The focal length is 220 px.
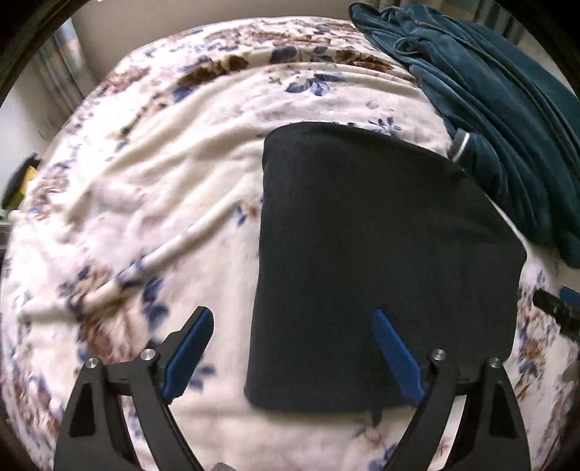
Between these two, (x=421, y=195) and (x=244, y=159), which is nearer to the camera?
(x=421, y=195)

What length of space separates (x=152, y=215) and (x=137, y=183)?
0.055 meters

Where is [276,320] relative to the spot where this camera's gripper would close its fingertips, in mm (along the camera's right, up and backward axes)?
(-11, -13, -7)

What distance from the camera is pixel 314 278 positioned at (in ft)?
0.477

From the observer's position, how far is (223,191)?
202mm

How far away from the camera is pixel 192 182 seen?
0.669 ft

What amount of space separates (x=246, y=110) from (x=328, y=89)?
129 mm

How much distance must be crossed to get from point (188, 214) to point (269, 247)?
0.095 metres

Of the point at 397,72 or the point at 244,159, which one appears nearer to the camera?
the point at 244,159

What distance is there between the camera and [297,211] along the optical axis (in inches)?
6.24

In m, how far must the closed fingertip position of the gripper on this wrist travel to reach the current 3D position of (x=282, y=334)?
0.023

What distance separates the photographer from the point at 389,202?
0.554 feet

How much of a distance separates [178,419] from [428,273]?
0.241 metres

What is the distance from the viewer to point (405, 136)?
0.796 ft

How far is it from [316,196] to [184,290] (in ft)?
0.431

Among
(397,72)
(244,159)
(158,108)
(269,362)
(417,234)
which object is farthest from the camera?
(397,72)

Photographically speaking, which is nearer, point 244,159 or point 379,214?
point 379,214

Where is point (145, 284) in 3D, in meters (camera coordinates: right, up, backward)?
(-0.132, -0.034, -0.165)

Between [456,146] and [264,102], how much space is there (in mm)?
274

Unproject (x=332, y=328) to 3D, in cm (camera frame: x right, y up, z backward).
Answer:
(2.6, -5.3, -13.6)

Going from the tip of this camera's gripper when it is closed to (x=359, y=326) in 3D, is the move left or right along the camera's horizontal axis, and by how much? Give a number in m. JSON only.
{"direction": "right", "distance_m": 0.045}

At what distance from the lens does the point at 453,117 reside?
0.795ft

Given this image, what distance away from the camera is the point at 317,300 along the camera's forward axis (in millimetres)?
141

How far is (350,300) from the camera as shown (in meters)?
0.142

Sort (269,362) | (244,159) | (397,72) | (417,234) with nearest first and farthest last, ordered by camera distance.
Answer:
(269,362) → (417,234) → (244,159) → (397,72)

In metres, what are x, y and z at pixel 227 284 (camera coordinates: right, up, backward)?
(-0.053, -0.031, -0.173)

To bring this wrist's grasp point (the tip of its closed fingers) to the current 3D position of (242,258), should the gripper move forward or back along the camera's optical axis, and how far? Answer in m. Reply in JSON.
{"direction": "forward", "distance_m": 0.051}
